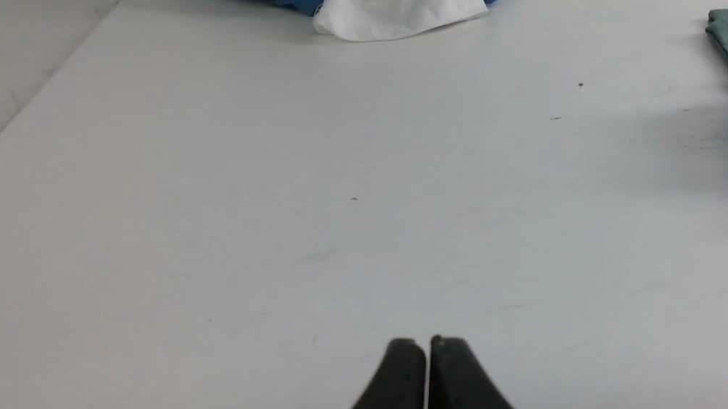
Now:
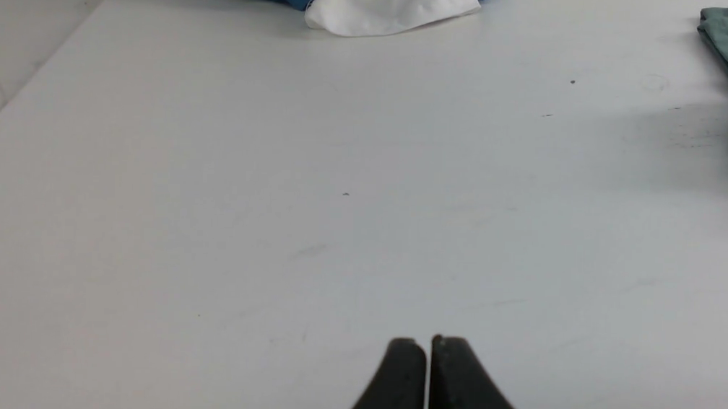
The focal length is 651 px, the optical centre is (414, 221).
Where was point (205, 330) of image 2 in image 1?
[213, 334]
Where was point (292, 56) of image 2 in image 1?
[300, 62]
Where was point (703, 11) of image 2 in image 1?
[711, 12]
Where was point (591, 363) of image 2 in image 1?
[598, 367]
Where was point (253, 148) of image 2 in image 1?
[261, 154]
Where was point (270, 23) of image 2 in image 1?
[278, 29]
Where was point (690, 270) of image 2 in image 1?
[698, 272]
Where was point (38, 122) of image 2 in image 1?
[50, 129]
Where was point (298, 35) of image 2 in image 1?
[307, 41]
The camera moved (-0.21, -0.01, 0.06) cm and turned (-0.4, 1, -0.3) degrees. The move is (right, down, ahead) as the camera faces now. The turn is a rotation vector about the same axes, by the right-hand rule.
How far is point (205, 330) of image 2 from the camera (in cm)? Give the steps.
Same point in image 1: (213, 334)
Lens distortion: small
Corrected for the turn = (213, 334) rotated by (0.4, -1, 0.3) degrees = (200, 329)
Shift in x = 200 - 205 = -5 px, too small to triangulate
Estimated depth ≈ 30.4 cm
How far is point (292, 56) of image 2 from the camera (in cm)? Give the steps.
Same point in image 1: (300, 62)
Lens distortion: small
Corrected for the turn = (300, 62) rotated by (0.4, -1, 0.3) degrees = (289, 56)
Shift in x = 289 - 292 = -3 px, too small to triangulate
Estimated depth ≈ 52.2 cm
